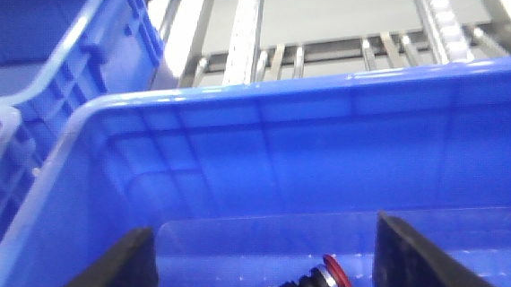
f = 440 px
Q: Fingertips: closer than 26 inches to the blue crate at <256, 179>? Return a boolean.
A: True
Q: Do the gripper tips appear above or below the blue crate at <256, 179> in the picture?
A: Below
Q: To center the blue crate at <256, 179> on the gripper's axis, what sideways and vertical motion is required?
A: Left 0.1 inches and down 4.1 inches
